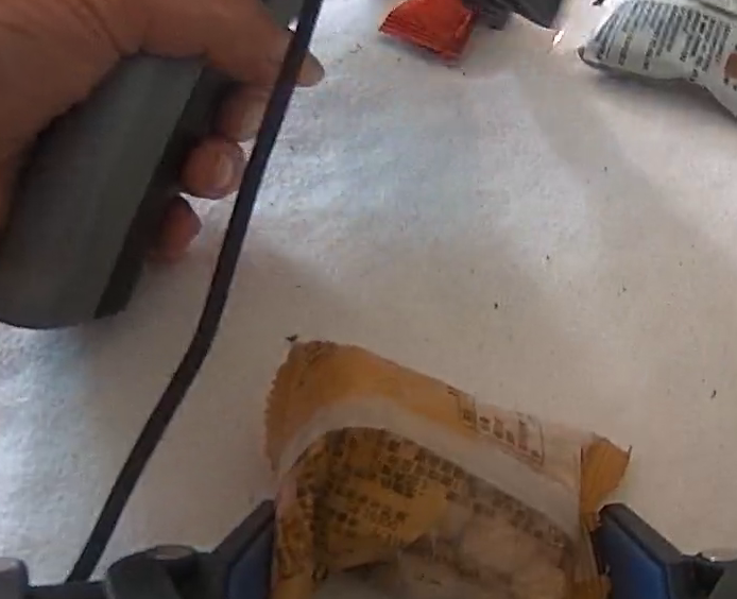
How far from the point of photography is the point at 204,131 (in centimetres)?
17.7

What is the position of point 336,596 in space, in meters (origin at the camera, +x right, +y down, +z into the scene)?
(-0.008, 0.063, 0.162)

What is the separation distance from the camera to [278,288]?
21.9 centimetres

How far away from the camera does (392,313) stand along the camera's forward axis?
0.698 feet

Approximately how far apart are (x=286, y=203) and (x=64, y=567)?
126 mm

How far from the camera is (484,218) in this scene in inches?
9.32

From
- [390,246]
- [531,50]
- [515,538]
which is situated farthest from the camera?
[531,50]

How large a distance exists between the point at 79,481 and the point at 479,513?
0.10 metres

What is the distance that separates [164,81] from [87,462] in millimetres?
91

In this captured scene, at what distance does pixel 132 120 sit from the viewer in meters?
0.16

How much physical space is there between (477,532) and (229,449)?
0.262 ft

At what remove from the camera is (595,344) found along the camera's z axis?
20.6 cm

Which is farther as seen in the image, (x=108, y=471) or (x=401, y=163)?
(x=401, y=163)

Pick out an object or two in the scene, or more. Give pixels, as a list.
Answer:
- yellow pastry packet (428,490)

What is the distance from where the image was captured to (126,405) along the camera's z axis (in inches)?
7.58

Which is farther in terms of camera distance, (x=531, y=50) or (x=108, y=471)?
(x=531, y=50)

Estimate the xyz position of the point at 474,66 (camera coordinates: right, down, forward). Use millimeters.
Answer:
(39, -90, 293)

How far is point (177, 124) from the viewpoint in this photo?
167 mm
